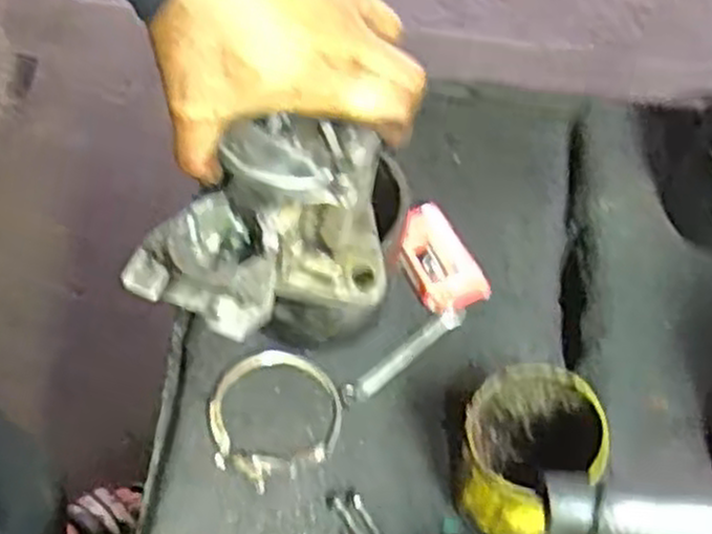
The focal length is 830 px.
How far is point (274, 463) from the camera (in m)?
0.55
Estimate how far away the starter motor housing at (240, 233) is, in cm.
43.5
